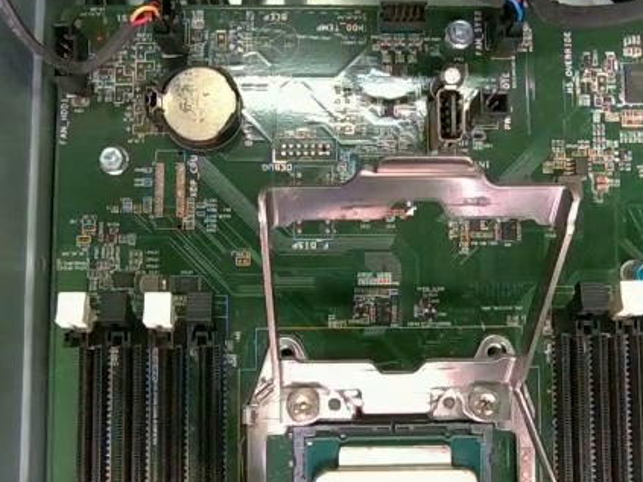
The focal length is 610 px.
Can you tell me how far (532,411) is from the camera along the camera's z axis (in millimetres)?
156

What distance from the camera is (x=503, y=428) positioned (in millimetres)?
154

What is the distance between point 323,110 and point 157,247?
2.29 inches

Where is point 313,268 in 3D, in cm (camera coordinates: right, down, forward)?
(-0.2, 0.7, 16.2)

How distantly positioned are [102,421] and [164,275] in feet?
0.133

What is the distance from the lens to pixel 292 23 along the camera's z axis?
0.553ft

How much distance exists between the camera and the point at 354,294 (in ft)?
0.528

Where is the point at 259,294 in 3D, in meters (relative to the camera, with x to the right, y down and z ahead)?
(-0.017, 0.014, 0.161)

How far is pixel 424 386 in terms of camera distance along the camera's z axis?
0.151 m

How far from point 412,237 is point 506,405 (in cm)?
5.0

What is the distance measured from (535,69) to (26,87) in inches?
5.36

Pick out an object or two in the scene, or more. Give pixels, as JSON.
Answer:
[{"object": "cpu cover", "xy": [415, 196]}]

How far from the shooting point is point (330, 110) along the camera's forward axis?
0.166 m

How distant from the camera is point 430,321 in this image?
0.526 feet

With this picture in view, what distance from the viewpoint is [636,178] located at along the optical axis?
0.164 meters
